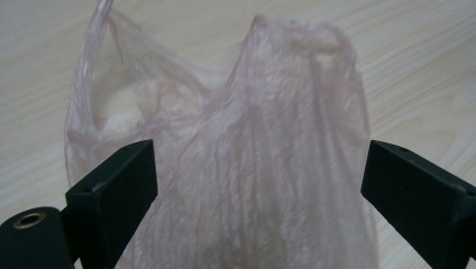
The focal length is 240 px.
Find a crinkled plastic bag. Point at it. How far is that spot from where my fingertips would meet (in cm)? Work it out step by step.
Where the fingertips would meet: at (258, 150), depth ≈ 11.4 cm
Crinkled plastic bag: at (258, 131), depth ≈ 17.3 cm
Ahead = object depth - fingertip depth = 17.3 - 11.4 = 5.9 cm
Right of the fingertips ≈ 0.5 cm
Down from the fingertips ≈ -1.0 cm
Total distance = sqrt(ahead^2 + right^2 + down^2) = sqrt(5.9^2 + 0.5^2 + (-1.0)^2) = 6.0 cm
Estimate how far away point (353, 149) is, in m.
0.167
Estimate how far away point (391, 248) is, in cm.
13.9
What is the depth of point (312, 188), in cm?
15.5
